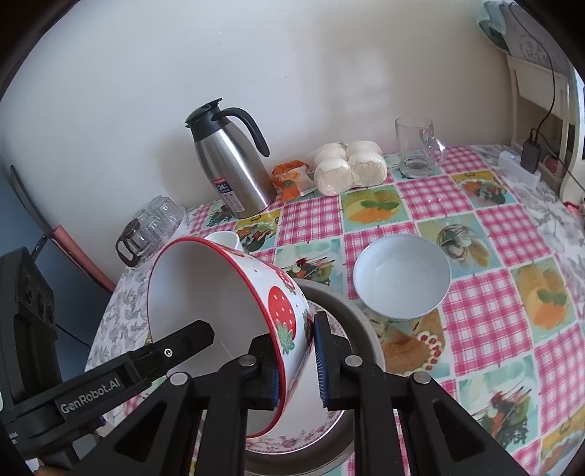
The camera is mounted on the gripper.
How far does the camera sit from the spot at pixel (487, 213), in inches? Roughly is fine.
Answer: About 11 in.
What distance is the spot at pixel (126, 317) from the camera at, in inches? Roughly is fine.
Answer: About 18 in.
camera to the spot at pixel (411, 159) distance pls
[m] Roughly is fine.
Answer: About 0.39 m.
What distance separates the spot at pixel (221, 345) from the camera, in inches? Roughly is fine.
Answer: About 6 in.
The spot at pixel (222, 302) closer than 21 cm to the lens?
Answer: Yes.
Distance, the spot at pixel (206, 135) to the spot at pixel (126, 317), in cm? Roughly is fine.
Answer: About 50 cm.
